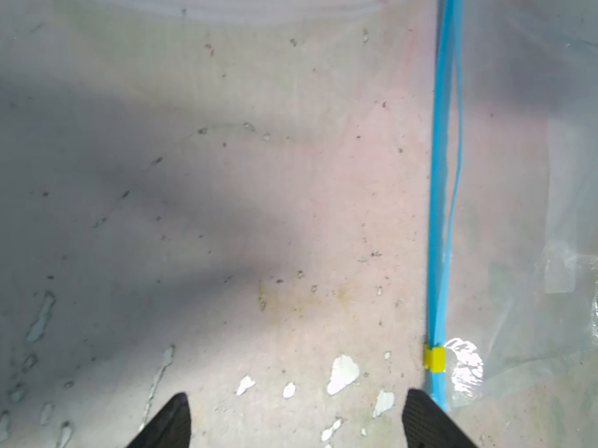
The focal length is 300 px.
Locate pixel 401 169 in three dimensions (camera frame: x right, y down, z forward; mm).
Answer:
(61, -30, 179)

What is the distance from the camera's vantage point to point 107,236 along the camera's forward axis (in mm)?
112

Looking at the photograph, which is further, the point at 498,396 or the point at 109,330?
the point at 498,396

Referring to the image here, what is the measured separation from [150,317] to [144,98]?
8.2 centimetres

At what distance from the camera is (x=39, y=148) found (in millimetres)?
105

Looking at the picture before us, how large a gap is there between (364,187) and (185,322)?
11.1 cm

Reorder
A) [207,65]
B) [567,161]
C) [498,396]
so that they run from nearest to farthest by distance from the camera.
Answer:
[207,65]
[498,396]
[567,161]

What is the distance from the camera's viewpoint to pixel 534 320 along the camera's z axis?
238 mm

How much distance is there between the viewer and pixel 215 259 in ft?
0.42

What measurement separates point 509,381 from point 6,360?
0.966 feet

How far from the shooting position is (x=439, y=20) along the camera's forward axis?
0.646ft

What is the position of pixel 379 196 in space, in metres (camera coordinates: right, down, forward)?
(0.046, -0.014, 0.171)

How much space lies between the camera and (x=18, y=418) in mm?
99

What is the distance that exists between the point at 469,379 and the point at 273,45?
229 millimetres

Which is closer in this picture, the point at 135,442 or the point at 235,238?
the point at 135,442

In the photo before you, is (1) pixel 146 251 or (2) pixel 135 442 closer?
(2) pixel 135 442

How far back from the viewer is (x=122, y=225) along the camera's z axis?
0.12 meters

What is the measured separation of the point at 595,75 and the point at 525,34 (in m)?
0.12

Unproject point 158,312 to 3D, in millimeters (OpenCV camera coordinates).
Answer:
(-57, 34, 119)

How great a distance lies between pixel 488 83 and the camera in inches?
8.59

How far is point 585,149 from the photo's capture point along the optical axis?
0.28 meters

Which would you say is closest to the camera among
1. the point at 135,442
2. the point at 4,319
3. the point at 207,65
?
the point at 135,442

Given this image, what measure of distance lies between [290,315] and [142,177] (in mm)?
87
